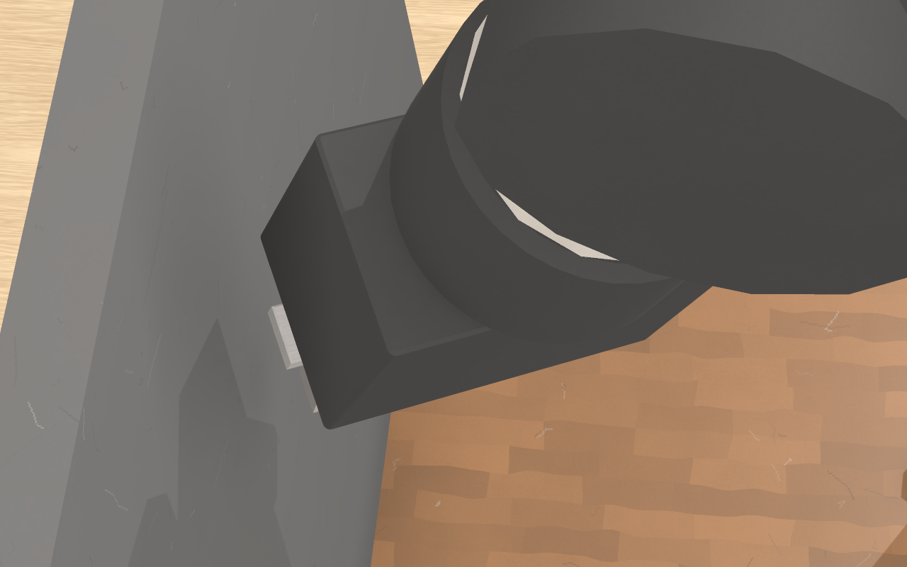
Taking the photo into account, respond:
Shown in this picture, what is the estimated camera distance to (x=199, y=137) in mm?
469

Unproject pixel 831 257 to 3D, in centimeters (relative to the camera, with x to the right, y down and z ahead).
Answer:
(6.1, -0.4, 32.3)

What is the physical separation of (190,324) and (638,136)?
192 millimetres

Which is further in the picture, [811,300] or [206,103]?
[811,300]

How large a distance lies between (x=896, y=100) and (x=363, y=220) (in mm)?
162

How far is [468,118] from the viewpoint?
0.314 meters

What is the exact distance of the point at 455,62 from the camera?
1.266ft

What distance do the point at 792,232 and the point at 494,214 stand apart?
0.076 meters

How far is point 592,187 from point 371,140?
0.110m

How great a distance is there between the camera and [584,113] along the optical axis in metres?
0.303

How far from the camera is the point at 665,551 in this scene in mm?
726

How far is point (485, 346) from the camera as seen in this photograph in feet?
1.429

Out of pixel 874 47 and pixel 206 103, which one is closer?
pixel 874 47

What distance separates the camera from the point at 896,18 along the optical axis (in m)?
0.282

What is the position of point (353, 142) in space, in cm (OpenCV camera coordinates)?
(-2.1, -3.0, 42.4)

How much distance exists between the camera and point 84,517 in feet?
1.314

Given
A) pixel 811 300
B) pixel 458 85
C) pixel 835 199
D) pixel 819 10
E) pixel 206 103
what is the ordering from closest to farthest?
pixel 819 10 < pixel 835 199 < pixel 458 85 < pixel 206 103 < pixel 811 300

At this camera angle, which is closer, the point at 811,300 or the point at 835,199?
the point at 835,199

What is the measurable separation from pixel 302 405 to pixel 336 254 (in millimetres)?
180

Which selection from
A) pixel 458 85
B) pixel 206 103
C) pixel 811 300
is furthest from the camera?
pixel 811 300

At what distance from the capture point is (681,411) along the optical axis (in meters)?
0.749

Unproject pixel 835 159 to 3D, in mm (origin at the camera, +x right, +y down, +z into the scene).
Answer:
(56, -18, 295)

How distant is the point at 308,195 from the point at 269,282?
11.6 cm
